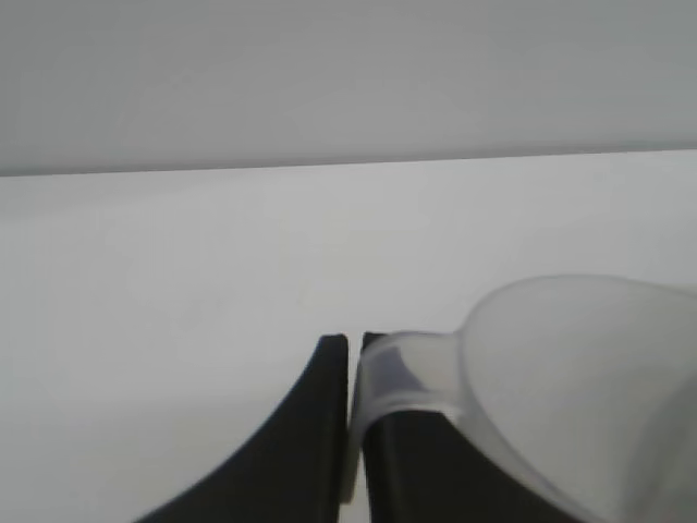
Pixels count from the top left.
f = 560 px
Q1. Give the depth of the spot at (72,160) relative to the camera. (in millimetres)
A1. 434

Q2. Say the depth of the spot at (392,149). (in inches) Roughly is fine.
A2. 17

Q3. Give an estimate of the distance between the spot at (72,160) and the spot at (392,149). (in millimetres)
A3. 246

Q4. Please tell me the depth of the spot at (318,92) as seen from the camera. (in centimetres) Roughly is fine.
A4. 41

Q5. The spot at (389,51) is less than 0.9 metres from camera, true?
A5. Yep

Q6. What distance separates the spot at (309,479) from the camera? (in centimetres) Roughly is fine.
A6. 7

